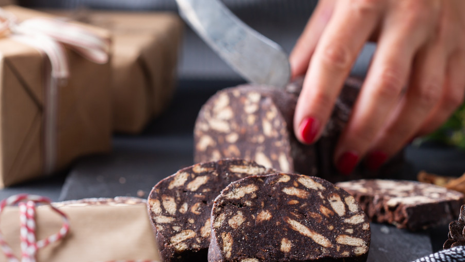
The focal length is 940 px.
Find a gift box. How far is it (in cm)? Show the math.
Location: (138, 62)
Edges: (130, 12), (147, 123)
Span in the image = sqrt((147 - 130)**2 + (123 - 12)**2) = 112 px
True span ~ 8.1 cm
Distance = focal length * true span / span in the image = 940 * 8.1 / 112 = 68.0 cm
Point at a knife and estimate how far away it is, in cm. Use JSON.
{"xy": [222, 25], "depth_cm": 55.8}
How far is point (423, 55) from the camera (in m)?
0.603
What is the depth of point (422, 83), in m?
0.597
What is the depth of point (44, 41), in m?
0.552
